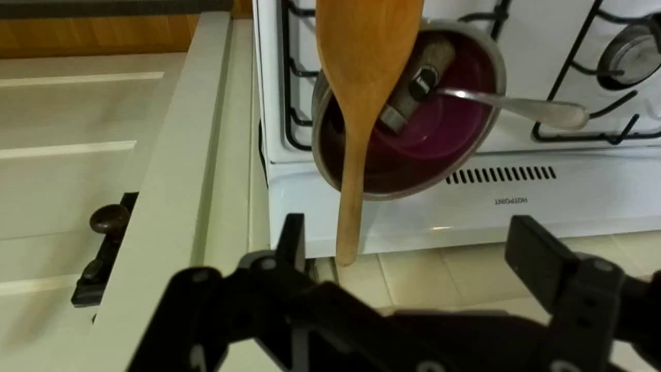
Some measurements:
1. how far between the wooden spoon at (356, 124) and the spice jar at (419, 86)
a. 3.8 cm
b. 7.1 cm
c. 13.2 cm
b
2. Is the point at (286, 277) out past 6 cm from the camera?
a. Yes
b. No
a
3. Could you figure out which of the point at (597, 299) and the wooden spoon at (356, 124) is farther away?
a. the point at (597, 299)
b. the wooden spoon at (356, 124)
b
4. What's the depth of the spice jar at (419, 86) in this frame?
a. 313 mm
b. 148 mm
a
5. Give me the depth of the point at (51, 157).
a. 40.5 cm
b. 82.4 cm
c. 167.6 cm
b
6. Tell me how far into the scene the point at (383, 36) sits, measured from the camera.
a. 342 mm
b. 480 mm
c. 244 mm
c
